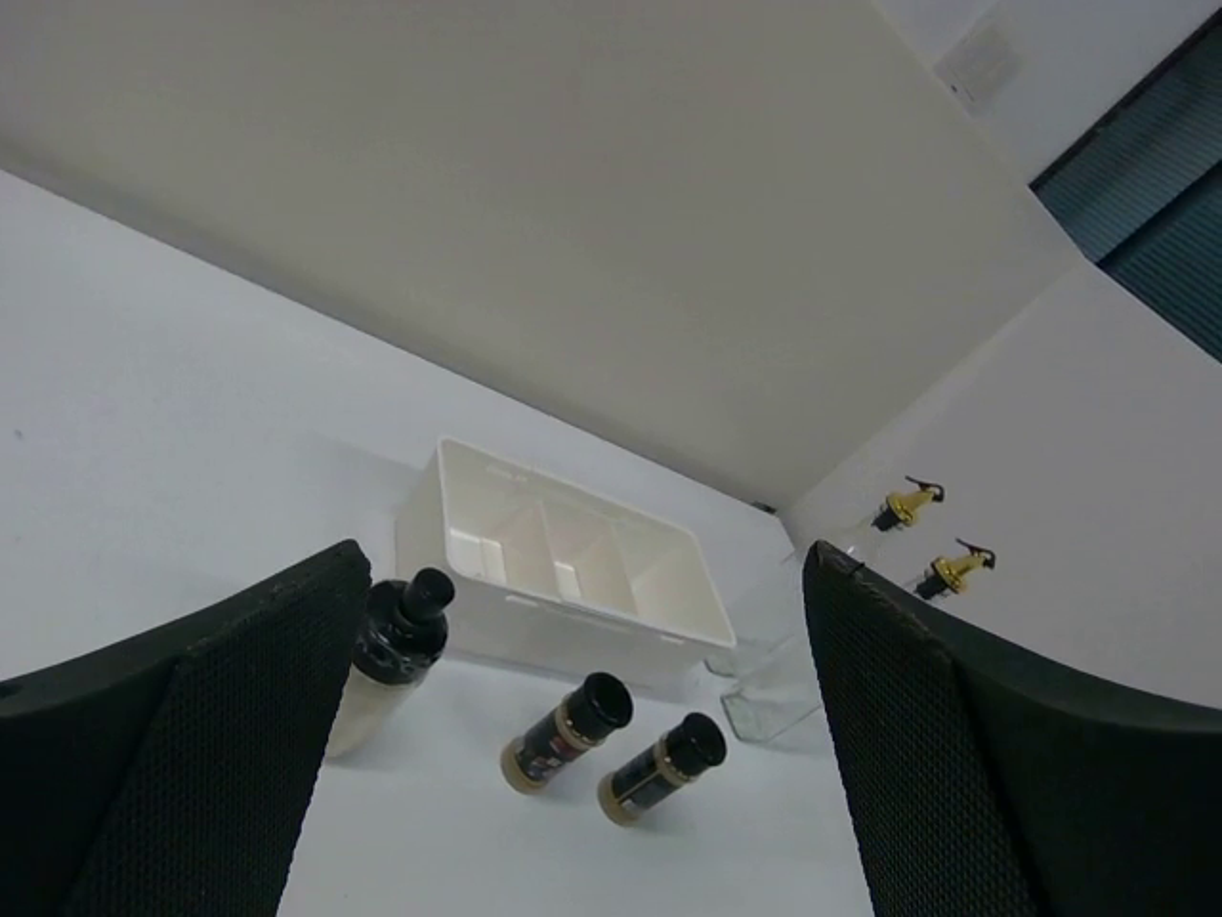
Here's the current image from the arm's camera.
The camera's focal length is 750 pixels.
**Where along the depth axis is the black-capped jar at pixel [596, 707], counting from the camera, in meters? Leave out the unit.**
0.481

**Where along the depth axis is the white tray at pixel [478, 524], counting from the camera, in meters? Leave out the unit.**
0.670

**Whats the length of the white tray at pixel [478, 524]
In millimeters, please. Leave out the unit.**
303

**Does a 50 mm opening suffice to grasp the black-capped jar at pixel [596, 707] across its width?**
yes

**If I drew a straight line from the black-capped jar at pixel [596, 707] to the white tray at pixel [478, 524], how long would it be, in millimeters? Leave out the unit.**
241

